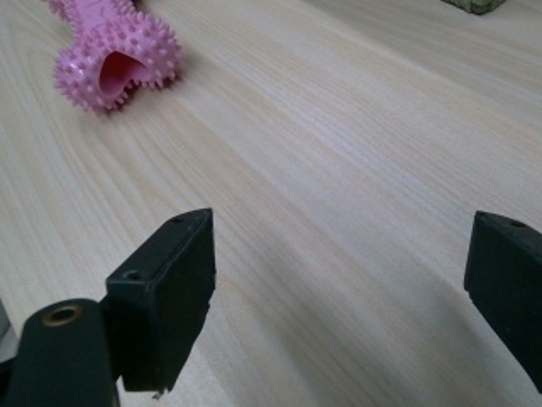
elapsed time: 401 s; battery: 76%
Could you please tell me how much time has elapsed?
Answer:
401 seconds.
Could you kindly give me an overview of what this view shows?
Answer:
The view shows a pale wood-grain surface with a pink, spiky object at the upper left and part of a dark green object at the top right edge. The black fingers of a gripper reach in from the lower left and the right, with empty surface between them.
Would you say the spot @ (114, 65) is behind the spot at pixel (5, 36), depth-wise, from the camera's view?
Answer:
No.
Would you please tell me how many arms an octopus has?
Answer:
An octopus has eight arms.
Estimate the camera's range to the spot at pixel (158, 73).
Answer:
177 mm.
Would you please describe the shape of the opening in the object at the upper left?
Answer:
The opening looks roughly heart-shaped or like a rounded triangle.
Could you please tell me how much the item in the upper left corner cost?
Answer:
Sorry, I can't tell its price.
